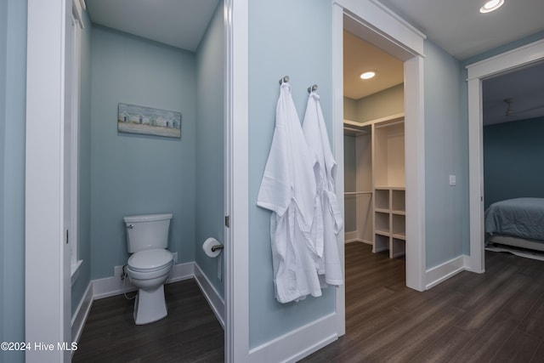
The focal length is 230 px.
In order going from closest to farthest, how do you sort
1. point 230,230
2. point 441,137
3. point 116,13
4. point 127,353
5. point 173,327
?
point 230,230 < point 127,353 < point 173,327 < point 116,13 < point 441,137

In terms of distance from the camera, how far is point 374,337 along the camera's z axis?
149cm

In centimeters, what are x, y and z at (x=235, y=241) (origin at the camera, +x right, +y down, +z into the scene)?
(-18, 30, 112)

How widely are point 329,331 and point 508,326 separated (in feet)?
4.28

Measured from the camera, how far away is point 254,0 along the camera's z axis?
121 centimetres

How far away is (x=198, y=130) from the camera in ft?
7.68

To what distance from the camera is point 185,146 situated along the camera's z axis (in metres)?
2.44

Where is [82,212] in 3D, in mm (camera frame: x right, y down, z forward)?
(-1453, 235, 1739)

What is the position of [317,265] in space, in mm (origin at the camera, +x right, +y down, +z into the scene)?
(253, 468, 1260)

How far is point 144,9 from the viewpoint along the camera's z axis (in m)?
1.88

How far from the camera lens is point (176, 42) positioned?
91.3 inches

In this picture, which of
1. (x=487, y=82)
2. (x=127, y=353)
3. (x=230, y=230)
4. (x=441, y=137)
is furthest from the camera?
(x=487, y=82)

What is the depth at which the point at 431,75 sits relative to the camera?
2.29 metres

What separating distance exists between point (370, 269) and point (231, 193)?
2262 mm

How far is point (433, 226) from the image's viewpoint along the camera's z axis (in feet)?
7.47

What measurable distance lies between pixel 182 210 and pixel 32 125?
5.58 feet

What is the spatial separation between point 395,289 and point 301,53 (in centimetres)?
219

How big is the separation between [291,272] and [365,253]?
243 cm

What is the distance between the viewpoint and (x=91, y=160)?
6.61ft

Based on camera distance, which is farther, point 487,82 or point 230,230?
point 487,82

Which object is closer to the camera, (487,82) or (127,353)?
(127,353)

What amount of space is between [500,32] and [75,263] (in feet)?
13.4

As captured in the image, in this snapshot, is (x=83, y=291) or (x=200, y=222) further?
(x=200, y=222)
